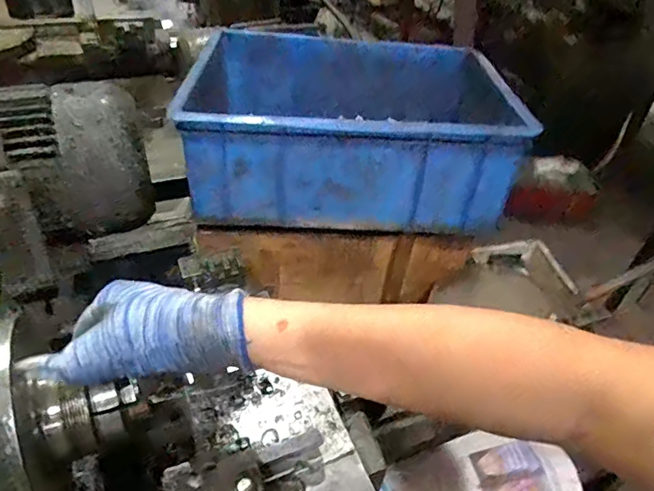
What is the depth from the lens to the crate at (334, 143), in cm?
67.5
